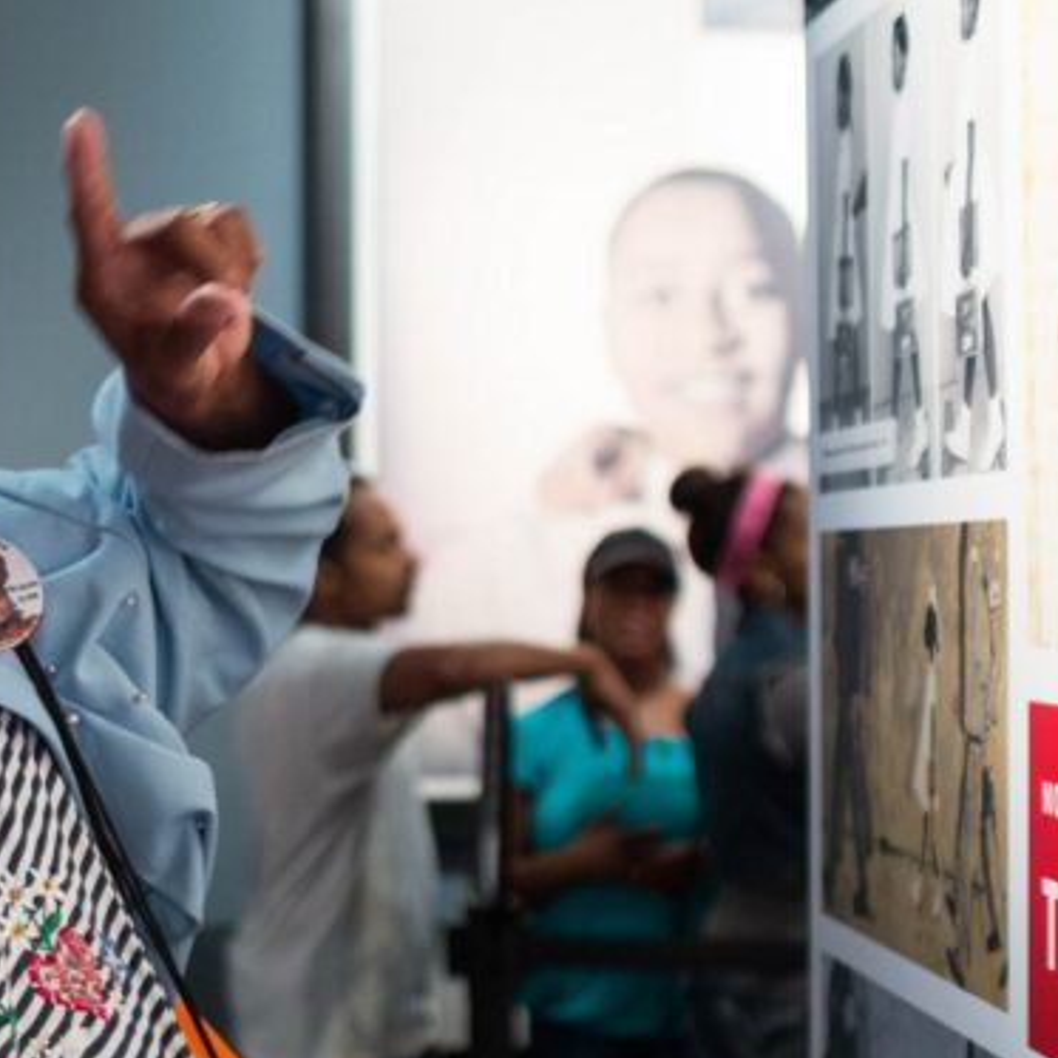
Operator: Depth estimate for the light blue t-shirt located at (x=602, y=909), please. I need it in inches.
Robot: 159.9 in.
